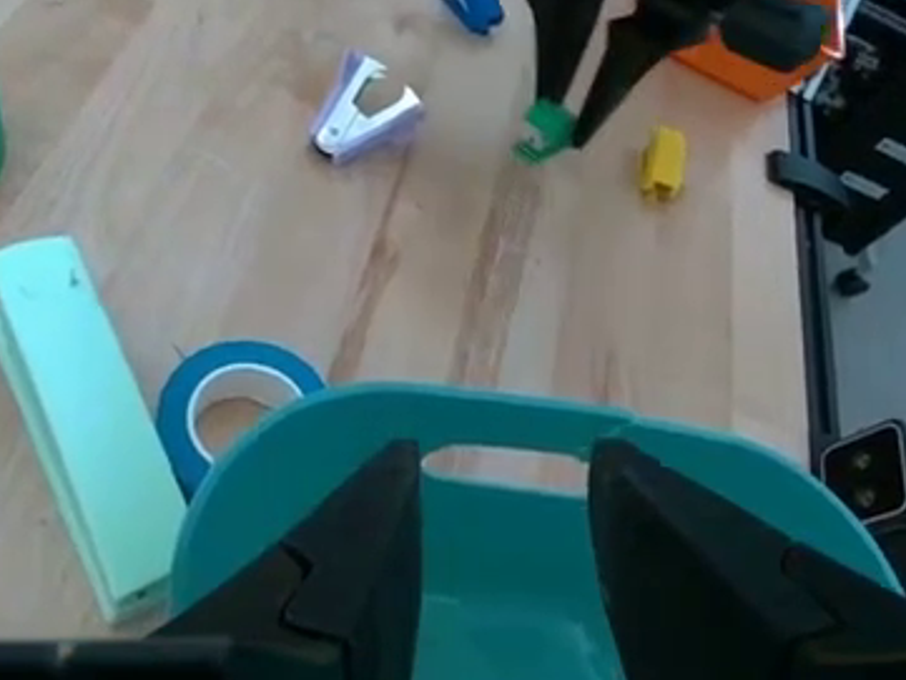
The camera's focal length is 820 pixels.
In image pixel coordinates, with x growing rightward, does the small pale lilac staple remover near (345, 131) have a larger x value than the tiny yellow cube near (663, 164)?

no

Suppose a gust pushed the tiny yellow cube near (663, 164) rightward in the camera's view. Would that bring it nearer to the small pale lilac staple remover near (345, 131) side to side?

no

